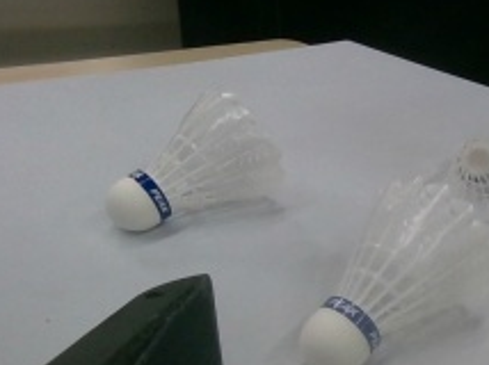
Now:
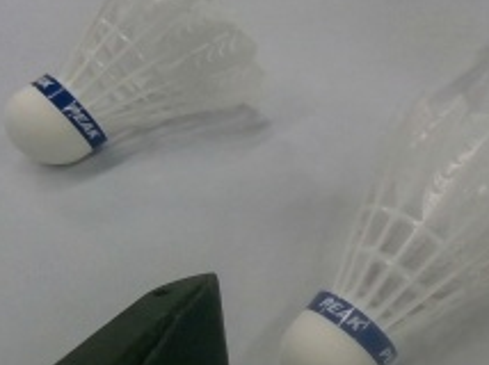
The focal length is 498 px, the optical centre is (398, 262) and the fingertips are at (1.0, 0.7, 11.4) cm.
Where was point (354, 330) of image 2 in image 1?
[352, 317]
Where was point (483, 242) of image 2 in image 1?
[437, 264]
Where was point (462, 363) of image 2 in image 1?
[429, 359]
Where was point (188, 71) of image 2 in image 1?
[234, 169]
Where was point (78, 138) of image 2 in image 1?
[155, 212]
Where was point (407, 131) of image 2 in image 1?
[385, 199]
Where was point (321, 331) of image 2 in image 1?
[330, 318]
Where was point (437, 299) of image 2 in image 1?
[408, 303]
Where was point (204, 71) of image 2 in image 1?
[244, 170]
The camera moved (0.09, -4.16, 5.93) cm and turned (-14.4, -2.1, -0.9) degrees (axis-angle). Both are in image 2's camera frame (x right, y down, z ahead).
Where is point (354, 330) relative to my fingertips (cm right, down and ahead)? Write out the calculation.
Match in image 1: (352, 317)
Lens distortion: small
With the camera's turn undone = (352, 317) rotated by (14.4, 2.1, 0.9) degrees = (370, 191)
Parallax in y = 191 − 330 = -139 px
Pixels from centre = 191 − 262 = -71 px
Depth = (focal length × move down − pixels from centre × move ahead) ÷ parallax = (498 × (-4.16) − (-71) × 5.93) ÷ (-139) = (-2071.68 − (-421.03)) ÷ (-139) = -1650.65 ÷ (-139) = 11.9 cm
Right of the camera = (x − centre x) × depth ÷ focal length = (354 − 398) × 11.9 ÷ 498 = -1.1 cm
Down from the camera = (y − centre y) × depth ÷ focal length = (330 − 262) × 11.9 ÷ 498 = 1.6 cm
Offset = (right, down, depth) − fingertips = (-1.1, 1.6, 11.9) − (1.0, 0.7, 11.4) = (-2.1, 0.9, 0.5) cm
Would the fingertips close on that exact spot? maybe
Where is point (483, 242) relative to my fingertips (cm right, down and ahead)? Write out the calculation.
Match in image 1: (437, 264)
Lens distortion: small
With the camera's turn undone = (437, 264) rotated by (14.4, 2.1, 0.9) degrees = (458, 137)
Parallax in y = 137 − 242 = -105 px
Pixels from centre = 137 − 262 = -125 px
Depth = (focal length × move down − pixels from centre × move ahead) ÷ parallax = (498 × (-4.16) − (-125) × 5.93) ÷ (-105) = (-2071.68 − (-741.25)) ÷ (-105) = -1330.43 ÷ (-105) = 12.7 cm
Right of the camera = (x − centre x) × depth ÷ focal length = (483 − 398) × 12.7 ÷ 498 = 2.2 cm
Down from the camera = (y − centre y) × depth ÷ focal length = (242 − 262) × 12.7 ÷ 498 = -0.5 cm
Offset = (right, down, depth) − fingertips = (2.2, -0.5, 12.7) − (1.0, 0.7, 11.4) = (1.2, -1.2, 1.3) cm
Would the fingertips close on that exact spot? no
